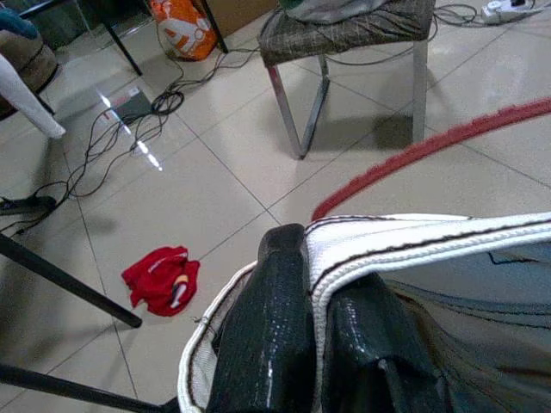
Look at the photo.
distance camera the spot at x=188, y=48
Answer in feet. Just the number. -> 5.6
depth from camera for the spot at x=176, y=324
Answer in feet. Just the number. -> 3.1
Quick sanity check: the spot at x=465, y=78 more than 2.8 feet out from the camera? -> yep
How far apart, point to point, are the spot at x=7, y=69 and the spot at x=188, y=48? Answer in feet. Just the number. -> 3.6
How do the spot at x=7, y=69 and the spot at x=496, y=30 compare, which is closer to the camera? -> spot at x=7, y=69
depth from camera for the spot at x=303, y=132
Answer in feet. Just the number. -> 4.0
